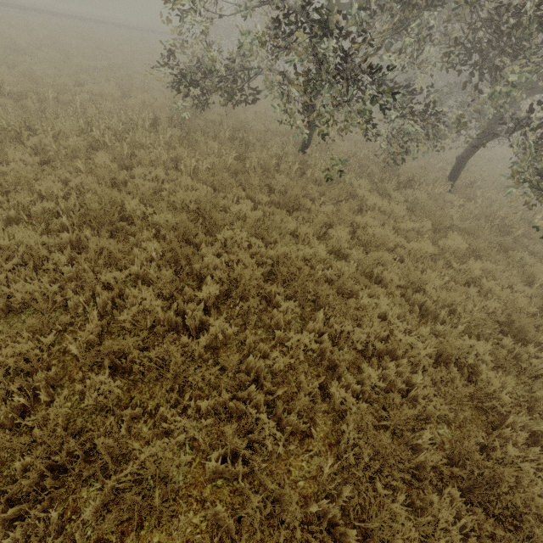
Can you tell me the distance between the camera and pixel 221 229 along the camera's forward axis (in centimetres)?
575

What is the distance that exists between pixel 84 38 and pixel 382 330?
2880cm

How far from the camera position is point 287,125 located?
743cm

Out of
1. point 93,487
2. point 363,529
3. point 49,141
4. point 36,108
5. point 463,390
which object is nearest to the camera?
point 93,487

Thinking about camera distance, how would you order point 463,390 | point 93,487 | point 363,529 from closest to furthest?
point 93,487 → point 363,529 → point 463,390

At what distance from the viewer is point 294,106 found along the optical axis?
781cm

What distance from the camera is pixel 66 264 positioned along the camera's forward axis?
448 cm

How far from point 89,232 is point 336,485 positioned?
5.39 metres

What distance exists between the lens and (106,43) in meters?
21.2

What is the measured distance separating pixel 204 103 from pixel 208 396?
1071cm

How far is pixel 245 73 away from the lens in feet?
33.2

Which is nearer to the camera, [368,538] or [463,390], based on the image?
[368,538]

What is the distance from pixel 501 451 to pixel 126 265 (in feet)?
19.9

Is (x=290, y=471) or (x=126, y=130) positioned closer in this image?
(x=290, y=471)

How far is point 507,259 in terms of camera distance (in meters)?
7.29

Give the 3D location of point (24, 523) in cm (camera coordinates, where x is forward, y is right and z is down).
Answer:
(225, -205, 209)

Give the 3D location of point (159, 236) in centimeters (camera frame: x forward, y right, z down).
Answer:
(549, -226, -71)

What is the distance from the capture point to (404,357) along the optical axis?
14.5 feet

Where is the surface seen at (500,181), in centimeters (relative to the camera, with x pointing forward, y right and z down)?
(1223, 1030, -403)

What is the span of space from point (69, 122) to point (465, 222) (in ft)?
39.3

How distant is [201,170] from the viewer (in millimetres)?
7469

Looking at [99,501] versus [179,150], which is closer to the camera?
[99,501]

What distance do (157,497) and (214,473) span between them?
25.1 inches
